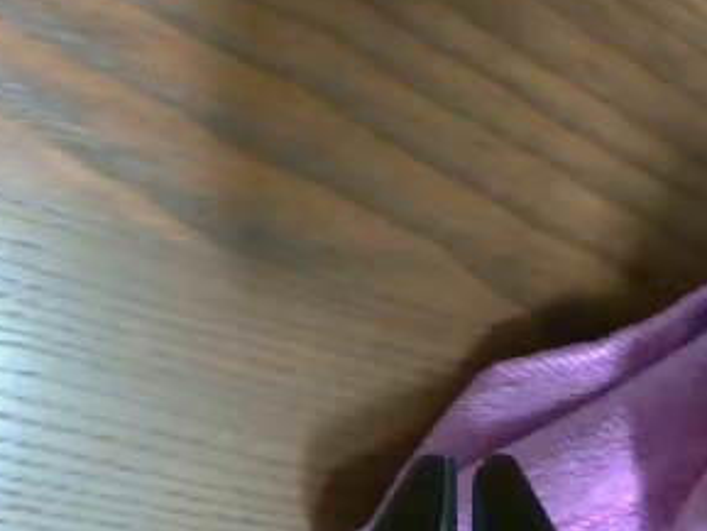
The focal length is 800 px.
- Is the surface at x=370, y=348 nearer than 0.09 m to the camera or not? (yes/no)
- no
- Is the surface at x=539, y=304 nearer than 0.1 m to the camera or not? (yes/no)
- no
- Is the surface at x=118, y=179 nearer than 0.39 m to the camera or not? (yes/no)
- yes
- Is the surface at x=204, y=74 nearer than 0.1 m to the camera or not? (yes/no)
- no
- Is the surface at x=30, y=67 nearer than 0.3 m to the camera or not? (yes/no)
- yes
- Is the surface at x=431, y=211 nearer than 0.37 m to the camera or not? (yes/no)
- yes
